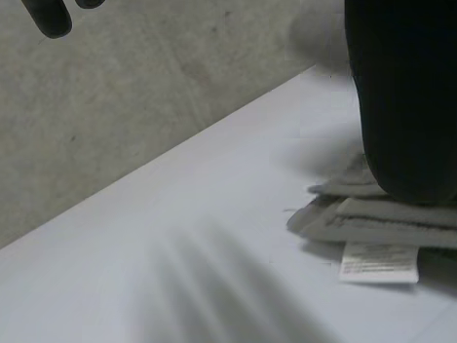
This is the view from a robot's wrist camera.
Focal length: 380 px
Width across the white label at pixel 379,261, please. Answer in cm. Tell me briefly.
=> The white label at pixel 379,261 is roughly 2.2cm across.
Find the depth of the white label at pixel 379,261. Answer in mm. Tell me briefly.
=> From the viewpoint of this photo, the white label at pixel 379,261 is 212mm away.
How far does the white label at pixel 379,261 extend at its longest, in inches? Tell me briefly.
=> Measured end to end, the white label at pixel 379,261 is approximately 1.7in.
